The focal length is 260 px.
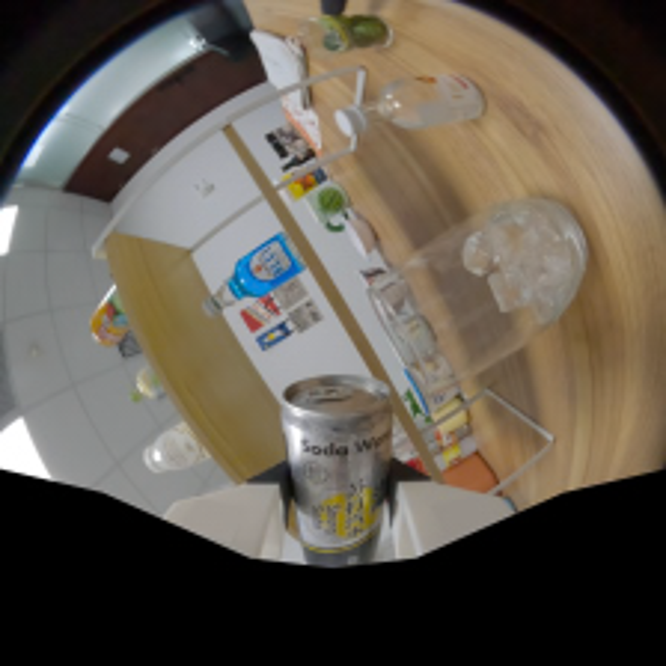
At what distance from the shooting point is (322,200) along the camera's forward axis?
0.57 metres

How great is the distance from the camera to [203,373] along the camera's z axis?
25.8 cm

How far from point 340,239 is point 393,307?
198.4 centimetres

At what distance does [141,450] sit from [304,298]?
1.73m

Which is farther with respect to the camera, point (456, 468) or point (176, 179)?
point (176, 179)

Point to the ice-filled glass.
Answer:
(521,269)

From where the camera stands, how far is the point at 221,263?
1982mm

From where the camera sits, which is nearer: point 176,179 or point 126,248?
point 126,248

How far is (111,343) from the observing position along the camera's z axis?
0.23 meters

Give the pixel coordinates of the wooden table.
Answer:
(610, 432)

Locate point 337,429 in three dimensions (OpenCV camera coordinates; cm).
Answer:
(0.2, 3.4, 8.8)

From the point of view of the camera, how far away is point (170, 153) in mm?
1810

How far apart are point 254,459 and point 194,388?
10.0 centimetres

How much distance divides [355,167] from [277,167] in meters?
1.90

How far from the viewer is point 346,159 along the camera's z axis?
0.40 meters

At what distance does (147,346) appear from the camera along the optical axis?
193 mm

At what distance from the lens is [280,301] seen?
6.638 feet

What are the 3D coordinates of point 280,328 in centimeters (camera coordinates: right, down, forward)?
(-41.9, -5.0, 205.8)

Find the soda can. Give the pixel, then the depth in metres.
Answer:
(340, 468), 0.090 metres

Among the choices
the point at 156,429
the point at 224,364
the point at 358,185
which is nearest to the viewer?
the point at 224,364
